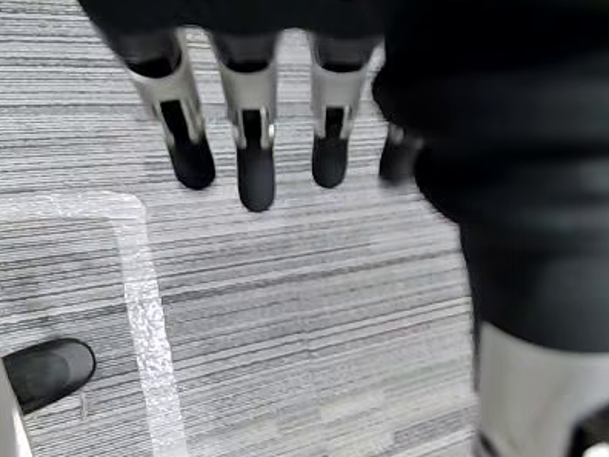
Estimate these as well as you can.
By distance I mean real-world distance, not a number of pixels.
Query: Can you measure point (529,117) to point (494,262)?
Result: approximately 21 millimeters
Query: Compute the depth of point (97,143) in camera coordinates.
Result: approximately 564 millimeters
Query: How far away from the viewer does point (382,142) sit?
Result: approximately 721 millimeters
